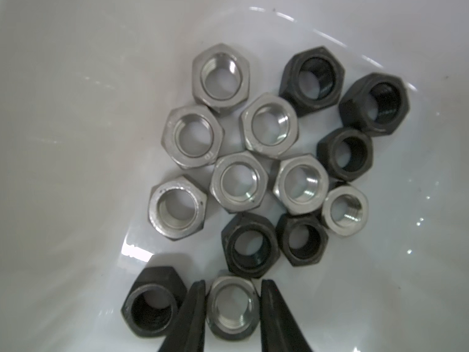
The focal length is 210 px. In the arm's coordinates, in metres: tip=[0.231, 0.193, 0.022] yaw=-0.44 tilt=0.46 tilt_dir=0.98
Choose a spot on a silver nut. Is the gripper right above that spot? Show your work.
Silver nut: at (232, 309)
Where the gripper would land: (231, 287)
Error right in the picture ≈ 0.001 m
Error up in the picture ≈ -0.009 m
Picture right, in the arm's axes = (cos(yaw), sin(yaw)) = (cos(-0.44), sin(-0.44)) = (0.905, -0.426)
Picture up, in the arm's axes = (-sin(yaw), cos(yaw)) = (0.426, 0.905)
Move = error right × picture right + error up × picture up = 0.001 × (0.905, -0.426) + (-0.009) × (0.426, 0.905) = (-0.003, -0.009) m
Target = tip + move = (0.231, 0.193) + (-0.003, -0.009) = (0.228, 0.184) m
Length of the move = √((-0.003)² + (-0.009)²) = 0.009 m
Lined up (within 0.02 m)? 0.009 < 0.02, so yes
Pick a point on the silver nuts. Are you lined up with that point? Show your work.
Silver nuts: at (192, 135)
Where the gripper would land: (231, 287)
Error right in the picture ≈ -0.019 m
Error up in the picture ≈ 0.068 m
Picture right, in the arm's axes = (cos(yaw), sin(yaw)) = (cos(-0.44), sin(-0.44)) = (0.905, -0.426)
Picture up, in the arm's axes = (-sin(yaw), cos(yaw)) = (0.426, 0.905)
Move = error right × picture right + error up × picture up = -0.019 × (0.905, -0.426) + 0.068 × (0.426, 0.905) = (0.012, 0.070) m
Target = tip + move = (0.231, 0.193) + (0.012, 0.070) = (0.243, 0.263) m
Length of the move = √(0.012² + 0.070²) = 0.071 m
Lined up (within 0.02 m)? 0.071 ≥ 0.02, so no
